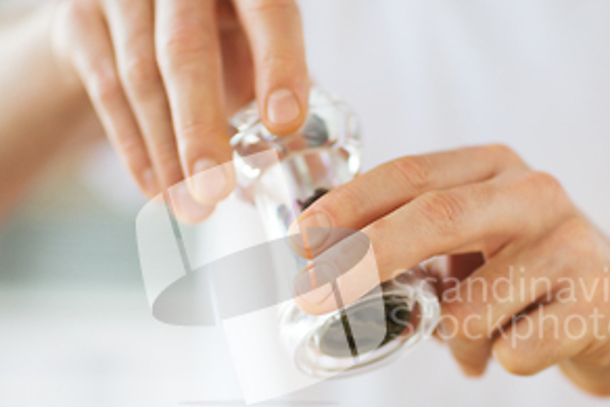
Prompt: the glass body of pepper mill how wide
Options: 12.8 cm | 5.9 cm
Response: 5.9 cm

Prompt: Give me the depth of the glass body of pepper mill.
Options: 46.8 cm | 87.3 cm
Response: 46.8 cm

